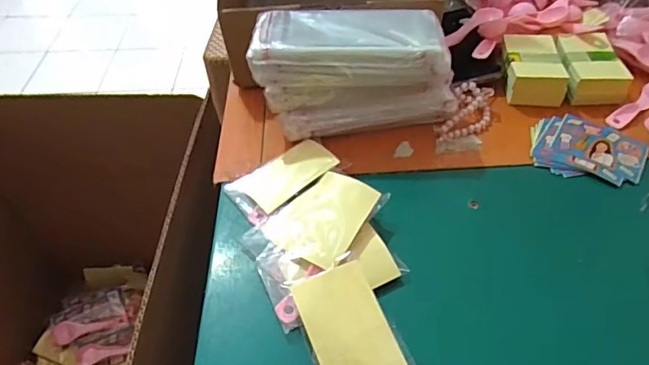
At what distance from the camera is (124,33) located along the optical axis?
2.08 m

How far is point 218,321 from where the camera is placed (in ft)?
1.30

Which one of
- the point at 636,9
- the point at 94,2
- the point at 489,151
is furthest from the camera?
the point at 94,2

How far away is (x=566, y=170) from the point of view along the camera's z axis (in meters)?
0.48

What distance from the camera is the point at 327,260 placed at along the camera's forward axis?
397mm

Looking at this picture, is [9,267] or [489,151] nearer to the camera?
[489,151]

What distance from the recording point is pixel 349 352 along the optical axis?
1.166 feet

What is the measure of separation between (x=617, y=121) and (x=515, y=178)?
6.06 inches

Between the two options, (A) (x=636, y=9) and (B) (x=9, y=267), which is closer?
(A) (x=636, y=9)

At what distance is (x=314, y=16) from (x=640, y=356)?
1.407ft

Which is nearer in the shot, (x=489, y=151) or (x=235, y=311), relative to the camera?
(x=235, y=311)

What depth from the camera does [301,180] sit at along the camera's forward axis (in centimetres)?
47.2

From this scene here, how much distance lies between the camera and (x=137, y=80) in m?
1.93

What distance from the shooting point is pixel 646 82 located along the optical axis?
1.874 ft

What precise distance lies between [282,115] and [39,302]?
24.28 inches

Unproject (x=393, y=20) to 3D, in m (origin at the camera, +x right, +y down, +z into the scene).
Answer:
(0.071, -0.166, 0.478)

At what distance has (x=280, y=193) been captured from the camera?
1.535 feet

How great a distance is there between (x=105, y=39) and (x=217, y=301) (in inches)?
78.67

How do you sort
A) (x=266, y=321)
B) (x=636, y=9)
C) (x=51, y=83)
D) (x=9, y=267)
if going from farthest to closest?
1. (x=51, y=83)
2. (x=9, y=267)
3. (x=636, y=9)
4. (x=266, y=321)

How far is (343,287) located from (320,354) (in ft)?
0.17

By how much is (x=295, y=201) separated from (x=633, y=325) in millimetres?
313

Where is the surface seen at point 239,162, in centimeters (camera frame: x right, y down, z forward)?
(-9.3, -2.2, 51.8)

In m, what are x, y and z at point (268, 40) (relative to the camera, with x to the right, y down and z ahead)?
(-0.055, -0.141, 0.467)
